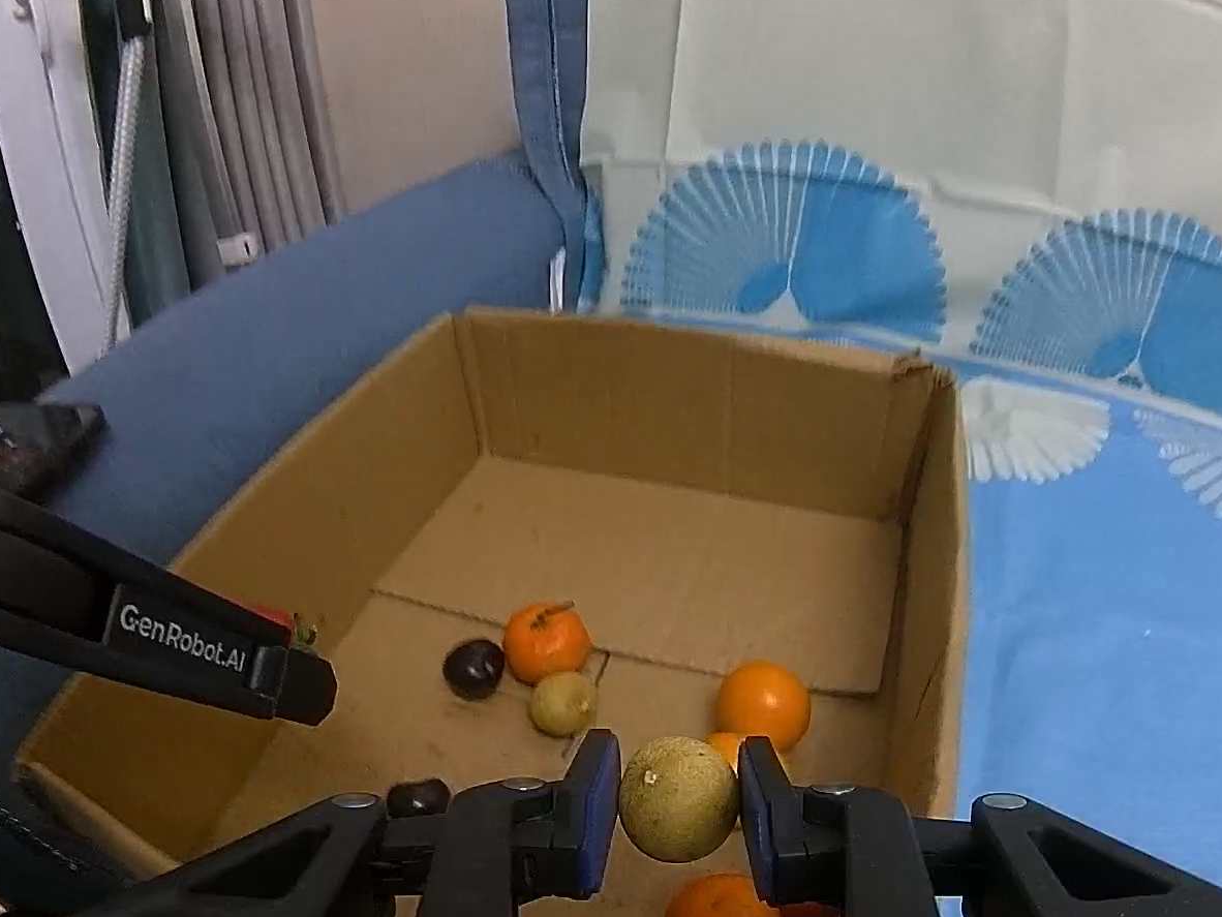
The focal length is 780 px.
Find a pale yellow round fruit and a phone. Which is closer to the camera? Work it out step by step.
Pale yellow round fruit: pixel (678, 789), depth ≈ 12.5 cm
Phone: pixel (47, 448), depth ≈ 26.6 cm
Compare the depths: 12.5 < 26.6
Closer to the camera: pale yellow round fruit
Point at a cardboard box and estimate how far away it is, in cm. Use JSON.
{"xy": [725, 499], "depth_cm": 44.9}
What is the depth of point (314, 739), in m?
0.323
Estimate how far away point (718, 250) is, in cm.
60.7
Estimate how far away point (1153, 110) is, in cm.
43.6
